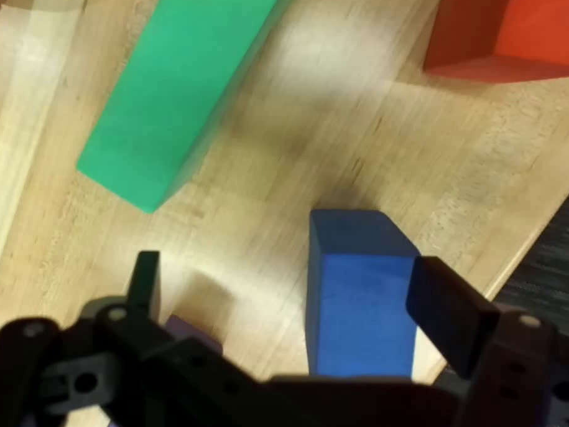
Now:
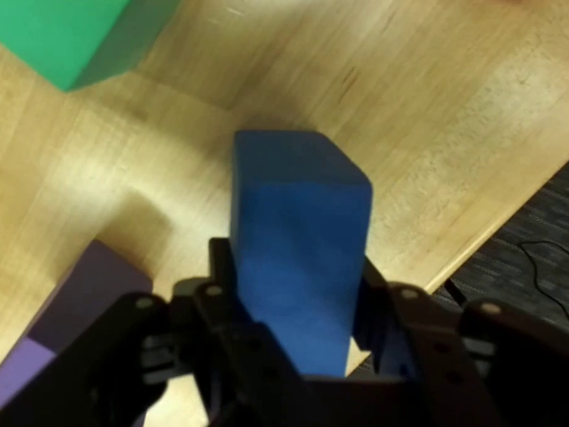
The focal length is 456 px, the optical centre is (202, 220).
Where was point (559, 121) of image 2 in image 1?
[540, 177]
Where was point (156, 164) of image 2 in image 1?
[214, 249]
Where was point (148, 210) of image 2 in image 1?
[211, 286]
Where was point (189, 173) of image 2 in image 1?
[241, 253]
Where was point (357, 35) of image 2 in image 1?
[357, 135]
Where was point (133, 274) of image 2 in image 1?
[205, 340]
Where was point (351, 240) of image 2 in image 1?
moved
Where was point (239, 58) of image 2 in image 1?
[268, 163]
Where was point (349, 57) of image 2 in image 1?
[353, 151]
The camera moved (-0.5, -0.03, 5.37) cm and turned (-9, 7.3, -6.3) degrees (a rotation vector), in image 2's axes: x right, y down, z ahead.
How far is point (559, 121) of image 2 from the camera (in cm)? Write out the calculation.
Same point in image 1: (540, 177)
Lens distortion: small
With the camera's turn undone = (540, 177) rotated by (9, -7.3, 6.3) degrees = (469, 142)
Parallax in x = 469 - 559 = -90 px
Pixels from centre = 469 - 202 = 267 px
Depth = (focal length * move right - pixels from centre * move ahead) / parallax = (456 * (-0.5) - 267 * 5.37) / (-90) = (-228 - 1433.79) / (-90) = -1661.79 / (-90) = 18.5 cm
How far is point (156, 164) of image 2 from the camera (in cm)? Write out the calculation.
Same point in image 1: (214, 249)
Lens distortion: small
With the camera's turn undone = (214, 249) rotated by (9, -7.3, 6.3) degrees = (156, 175)
Parallax in y = 175 - 164 = 11 px
Pixels from centre = 175 - 220 = -45 px
Depth = (focal length * move down - pixels from centre * move ahead) / parallax = (456 * (-0.03) - (-45) * 5.37) / 11 = (-13.68 - (-241.65)) / 11 = 227.97 / 11 = 20.7 cm
